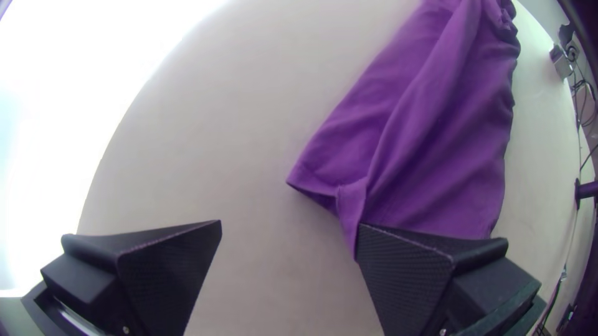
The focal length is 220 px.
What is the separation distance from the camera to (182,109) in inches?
8.44

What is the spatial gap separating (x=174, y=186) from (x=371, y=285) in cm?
19.4

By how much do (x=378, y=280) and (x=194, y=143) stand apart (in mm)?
196

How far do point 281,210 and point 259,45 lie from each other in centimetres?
17.9

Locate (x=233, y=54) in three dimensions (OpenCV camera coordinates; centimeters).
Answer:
(-5.8, -13.5, 21.6)

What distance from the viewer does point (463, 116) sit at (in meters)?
0.124

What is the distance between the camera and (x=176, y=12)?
26.3 centimetres

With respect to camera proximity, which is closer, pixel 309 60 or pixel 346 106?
pixel 346 106

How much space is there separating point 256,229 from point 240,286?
5.6 cm

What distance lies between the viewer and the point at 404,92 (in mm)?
136

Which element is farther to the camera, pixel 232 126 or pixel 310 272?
pixel 232 126

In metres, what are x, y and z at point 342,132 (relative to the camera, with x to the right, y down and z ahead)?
(0.040, -0.027, 0.142)

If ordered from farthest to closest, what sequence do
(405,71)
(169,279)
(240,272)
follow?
(240,272), (405,71), (169,279)

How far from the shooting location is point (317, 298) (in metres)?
0.156

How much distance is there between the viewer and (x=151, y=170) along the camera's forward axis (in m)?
0.208

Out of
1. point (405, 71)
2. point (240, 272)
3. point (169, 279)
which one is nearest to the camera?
point (169, 279)

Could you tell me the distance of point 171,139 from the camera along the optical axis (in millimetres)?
209

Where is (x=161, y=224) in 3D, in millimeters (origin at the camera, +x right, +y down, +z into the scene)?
(-127, 54, 194)

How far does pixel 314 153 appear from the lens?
14.3 centimetres

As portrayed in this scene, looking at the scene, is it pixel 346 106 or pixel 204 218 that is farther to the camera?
pixel 204 218

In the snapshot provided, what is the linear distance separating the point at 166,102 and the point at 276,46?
14.4 cm

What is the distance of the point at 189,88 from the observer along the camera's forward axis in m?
0.218

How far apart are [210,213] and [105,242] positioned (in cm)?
14.2
